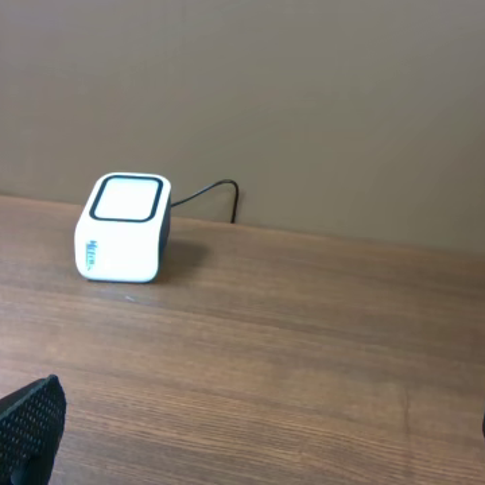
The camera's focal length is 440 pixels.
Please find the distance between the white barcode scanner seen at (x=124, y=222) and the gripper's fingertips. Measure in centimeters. 41.4
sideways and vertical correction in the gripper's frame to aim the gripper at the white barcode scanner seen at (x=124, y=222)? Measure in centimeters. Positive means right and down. -16.5, 10.6
